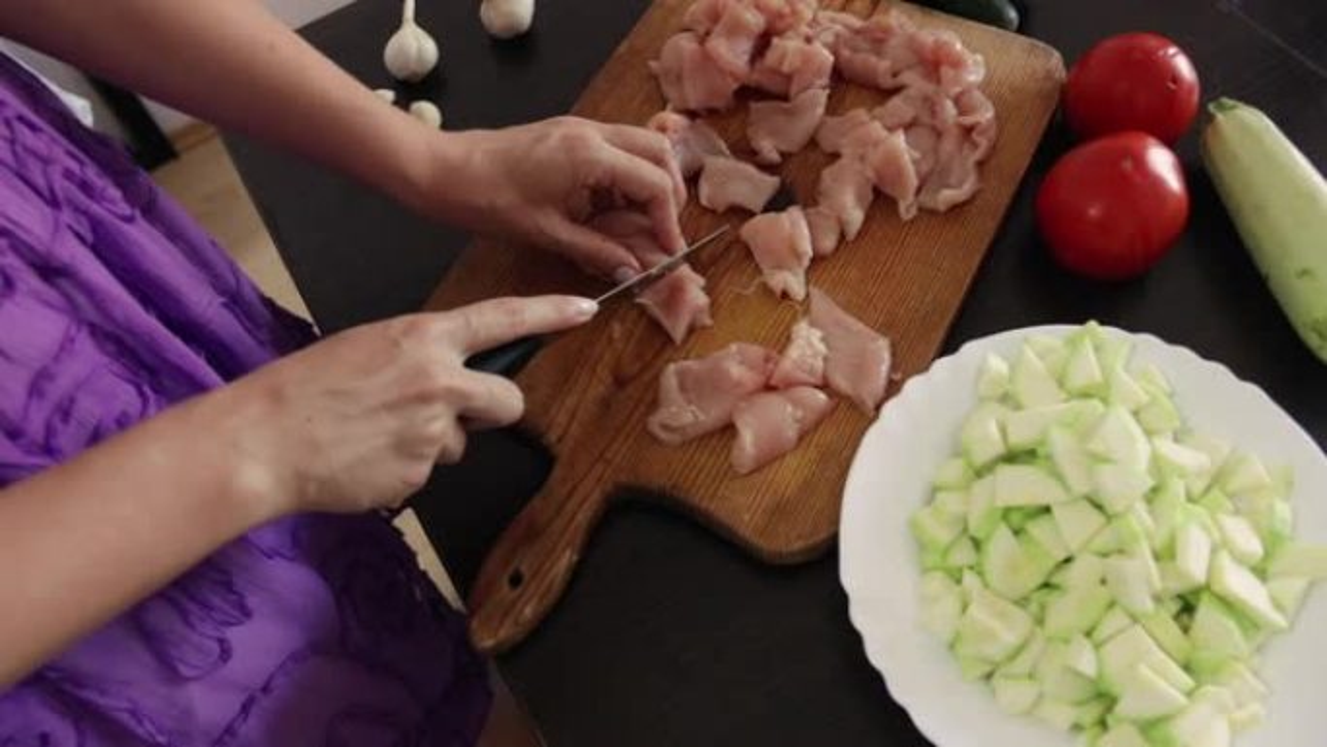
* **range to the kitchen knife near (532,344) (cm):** 78.2
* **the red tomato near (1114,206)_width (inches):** 3.1
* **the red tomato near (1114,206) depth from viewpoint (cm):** 81.7
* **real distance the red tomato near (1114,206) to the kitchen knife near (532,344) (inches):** 11.8
